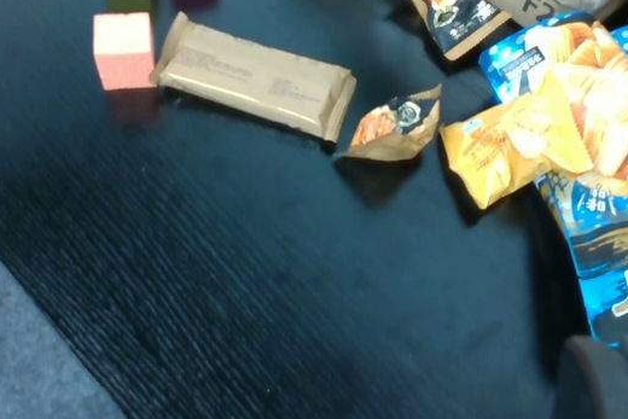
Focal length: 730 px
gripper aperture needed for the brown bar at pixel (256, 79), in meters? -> 0.049 m
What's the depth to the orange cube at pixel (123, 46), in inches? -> 19.0 in
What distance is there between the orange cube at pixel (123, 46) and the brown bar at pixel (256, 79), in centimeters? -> 8.9 cm
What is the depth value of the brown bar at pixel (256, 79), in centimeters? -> 49.7 cm
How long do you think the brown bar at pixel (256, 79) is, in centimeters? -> 13.4 cm
